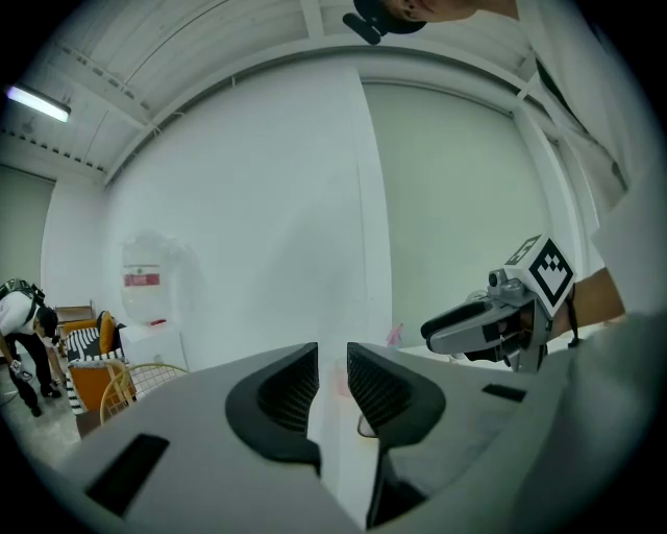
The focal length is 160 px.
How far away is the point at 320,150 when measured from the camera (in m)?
0.607

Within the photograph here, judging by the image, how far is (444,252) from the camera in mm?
690

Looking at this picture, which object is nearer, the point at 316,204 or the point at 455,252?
the point at 316,204

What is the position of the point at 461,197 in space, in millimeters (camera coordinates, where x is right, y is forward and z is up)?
(704, 691, 386)

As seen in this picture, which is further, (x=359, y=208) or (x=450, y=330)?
(x=359, y=208)

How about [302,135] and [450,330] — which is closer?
[450,330]

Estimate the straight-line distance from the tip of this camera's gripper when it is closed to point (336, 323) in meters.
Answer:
0.477

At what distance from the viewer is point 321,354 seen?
22.06 inches

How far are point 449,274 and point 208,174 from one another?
139.8cm

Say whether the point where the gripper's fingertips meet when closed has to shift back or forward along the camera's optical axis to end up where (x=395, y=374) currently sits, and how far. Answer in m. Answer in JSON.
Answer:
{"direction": "back", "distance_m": 0.050}

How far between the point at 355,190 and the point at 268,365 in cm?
63.1

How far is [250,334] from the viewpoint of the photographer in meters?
0.597

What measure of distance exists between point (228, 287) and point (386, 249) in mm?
673

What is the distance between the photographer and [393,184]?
731mm

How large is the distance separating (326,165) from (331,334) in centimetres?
68.3

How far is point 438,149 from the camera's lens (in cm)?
71.4

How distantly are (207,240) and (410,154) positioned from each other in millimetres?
1163

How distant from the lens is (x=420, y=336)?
26.74 inches

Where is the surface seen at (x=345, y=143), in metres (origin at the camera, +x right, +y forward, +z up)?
(0.052, 0.597, 0.554)

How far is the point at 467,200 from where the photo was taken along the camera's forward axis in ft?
2.253

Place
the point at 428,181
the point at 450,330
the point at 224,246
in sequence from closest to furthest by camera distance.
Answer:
the point at 450,330, the point at 224,246, the point at 428,181

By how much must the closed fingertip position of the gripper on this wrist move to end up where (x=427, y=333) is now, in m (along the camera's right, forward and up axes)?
(0.122, 0.080, -0.038)

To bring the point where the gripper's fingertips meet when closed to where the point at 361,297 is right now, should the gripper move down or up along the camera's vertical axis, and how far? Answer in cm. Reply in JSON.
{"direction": "down", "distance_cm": 5.7}

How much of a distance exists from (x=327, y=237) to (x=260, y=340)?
19.99 inches

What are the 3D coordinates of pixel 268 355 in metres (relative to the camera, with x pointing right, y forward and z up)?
(-0.041, 0.086, -0.055)

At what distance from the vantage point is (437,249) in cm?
69.4

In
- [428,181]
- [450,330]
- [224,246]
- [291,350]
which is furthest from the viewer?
[428,181]
